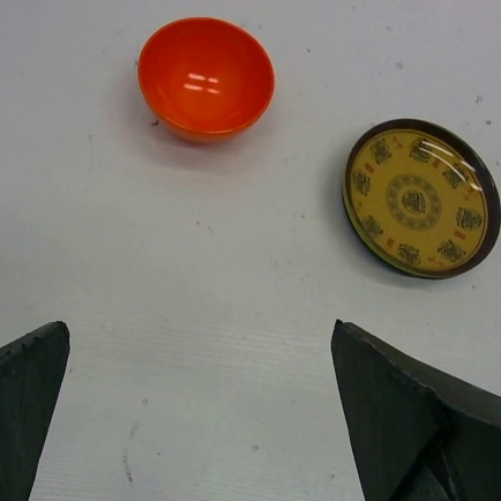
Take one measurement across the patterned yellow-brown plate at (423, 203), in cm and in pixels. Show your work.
Actual span ≈ 15.0 cm
Opposite edges: (361, 138), (481, 259)
Span in pixels = sqrt((481 - 361)^2 + (259 - 138)^2) = 170 px
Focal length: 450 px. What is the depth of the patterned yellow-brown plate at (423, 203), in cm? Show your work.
Distance = focal length * actual span / span in pixels = 450 * 15.0 / 170 = 39.7 cm
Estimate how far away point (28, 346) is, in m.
0.12
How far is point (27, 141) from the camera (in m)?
0.39
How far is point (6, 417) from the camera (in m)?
0.11
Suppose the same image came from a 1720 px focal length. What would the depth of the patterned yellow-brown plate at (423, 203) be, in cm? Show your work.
Distance = focal length * actual span / span in pixels = 1720 * 15.0 / 170 = 151.8 cm
